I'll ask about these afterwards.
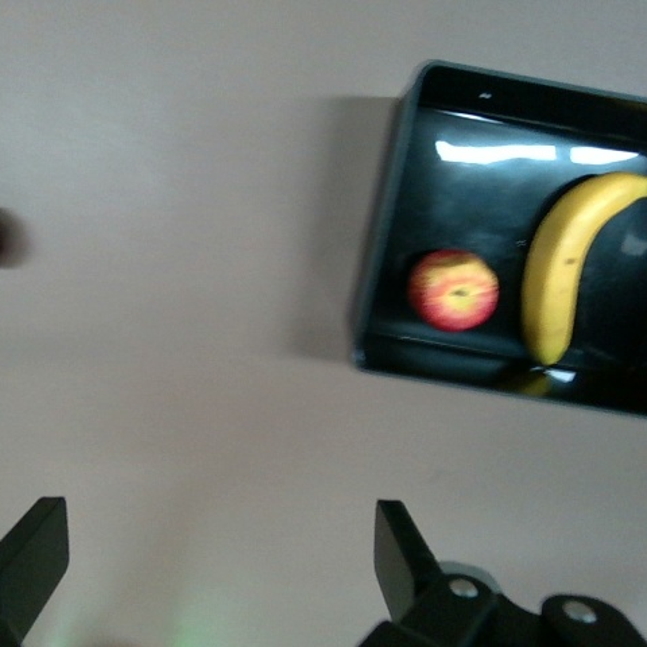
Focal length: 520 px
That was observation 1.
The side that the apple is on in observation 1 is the right.
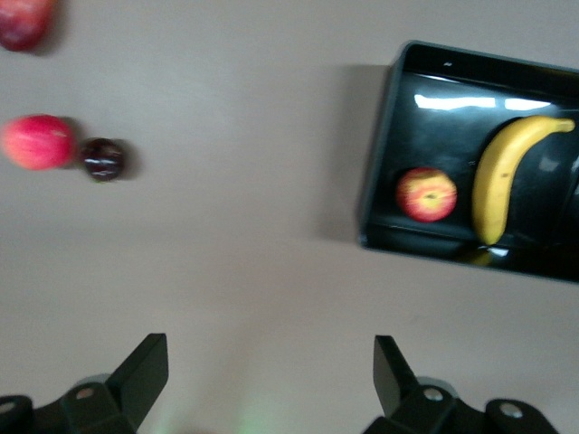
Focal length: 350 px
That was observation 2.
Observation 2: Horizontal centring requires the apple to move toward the left.
